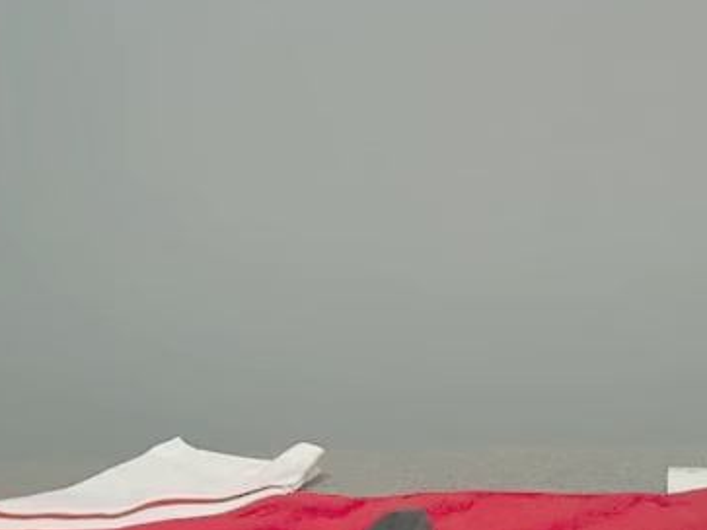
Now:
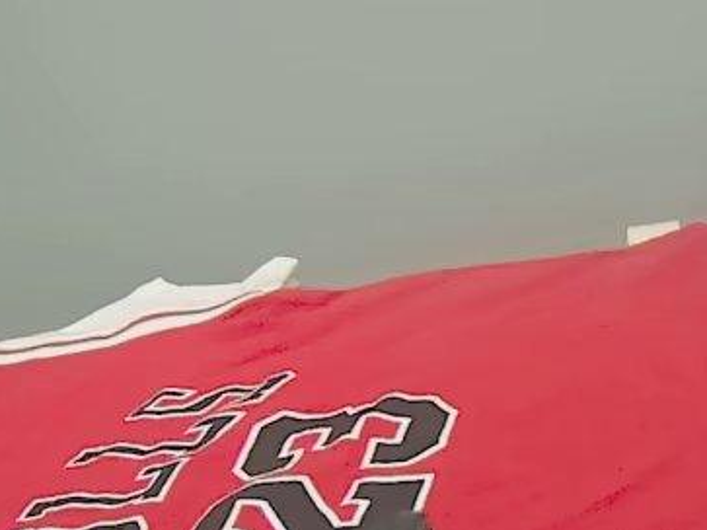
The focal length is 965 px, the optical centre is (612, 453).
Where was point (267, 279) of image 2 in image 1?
[289, 469]
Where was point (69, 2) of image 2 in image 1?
[132, 133]
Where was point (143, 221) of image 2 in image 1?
[169, 345]
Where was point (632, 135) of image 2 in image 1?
[670, 326]
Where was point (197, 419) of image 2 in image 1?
out of view
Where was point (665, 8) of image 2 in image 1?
out of view
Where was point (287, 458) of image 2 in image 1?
out of view
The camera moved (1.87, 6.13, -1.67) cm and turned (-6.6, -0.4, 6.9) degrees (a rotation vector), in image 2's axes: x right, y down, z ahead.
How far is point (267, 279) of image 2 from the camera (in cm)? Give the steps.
Match in image 1: (289, 469)
Lens distortion: small
Without the rotation = (289, 469) rotated by (6.6, 0.4, -6.9) degrees = (293, 396)
Disparity in y = 396 − 279 = 117 px
Pixels from centre = 396 − 453 = -57 px
Depth = (focal length × move down − pixels from centre × move ahead) ÷ disparity = (965 × 6.13 − (-57) × (-1.67)) ÷ 117 = (5915.45 − 95.19) ÷ 117 = 5820.26 ÷ 117 = 49.7 cm
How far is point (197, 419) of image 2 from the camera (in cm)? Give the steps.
Match in image 1: out of view, so can't triangulate
Estimated depth ≈ 38.0 cm
